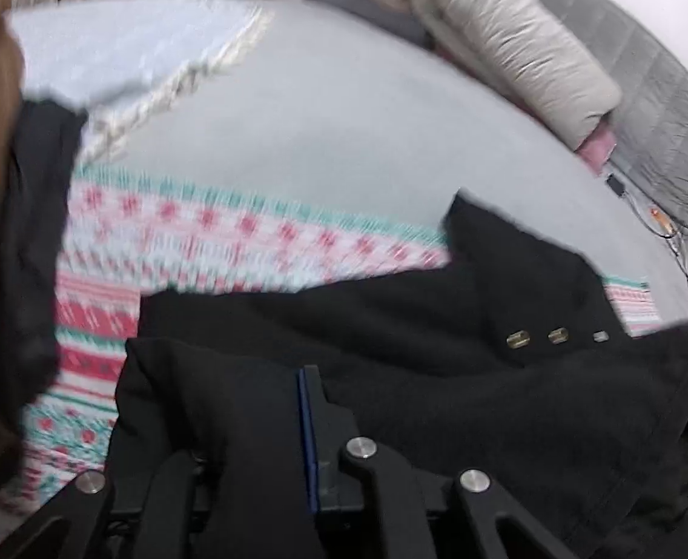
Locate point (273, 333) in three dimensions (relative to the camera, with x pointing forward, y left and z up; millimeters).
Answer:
(173, 33, -25)

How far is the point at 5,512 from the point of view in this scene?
0.07 meters

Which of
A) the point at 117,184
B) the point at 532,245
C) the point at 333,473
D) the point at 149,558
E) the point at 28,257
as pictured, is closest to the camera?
the point at 149,558

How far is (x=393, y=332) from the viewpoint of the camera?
198 mm

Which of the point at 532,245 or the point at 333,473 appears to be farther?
the point at 532,245

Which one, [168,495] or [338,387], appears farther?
[338,387]

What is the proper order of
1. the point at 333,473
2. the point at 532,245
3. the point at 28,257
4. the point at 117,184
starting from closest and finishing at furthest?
the point at 333,473 < the point at 28,257 < the point at 117,184 < the point at 532,245

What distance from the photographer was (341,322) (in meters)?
0.19

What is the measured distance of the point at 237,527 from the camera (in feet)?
0.20

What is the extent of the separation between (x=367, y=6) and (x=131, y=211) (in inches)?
54.97

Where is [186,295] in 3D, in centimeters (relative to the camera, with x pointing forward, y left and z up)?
(17.3, 7.8, -0.8)

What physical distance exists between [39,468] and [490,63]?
4.498 feet

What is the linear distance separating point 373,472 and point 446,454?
96 millimetres

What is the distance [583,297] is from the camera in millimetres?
266

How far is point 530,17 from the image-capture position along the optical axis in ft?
2.95

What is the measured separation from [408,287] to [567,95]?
1.15 meters

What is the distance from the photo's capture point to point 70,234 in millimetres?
164

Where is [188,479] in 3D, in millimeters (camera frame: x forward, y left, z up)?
(68, 33, -45)

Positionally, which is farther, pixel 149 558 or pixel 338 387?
pixel 338 387

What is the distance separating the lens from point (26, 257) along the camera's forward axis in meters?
0.13

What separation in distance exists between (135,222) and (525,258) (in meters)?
0.28

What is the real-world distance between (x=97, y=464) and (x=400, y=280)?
0.607 feet

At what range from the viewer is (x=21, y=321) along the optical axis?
111 mm
